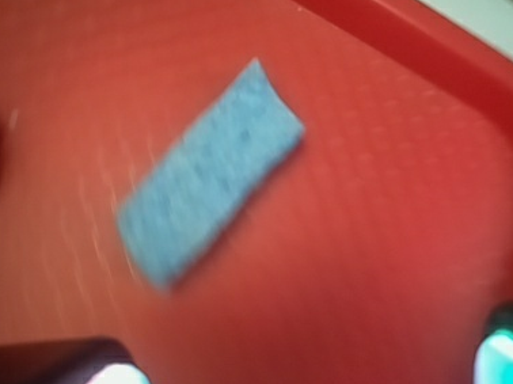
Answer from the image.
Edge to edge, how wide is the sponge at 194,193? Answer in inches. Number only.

1.1

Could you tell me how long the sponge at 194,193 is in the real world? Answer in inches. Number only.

2.6

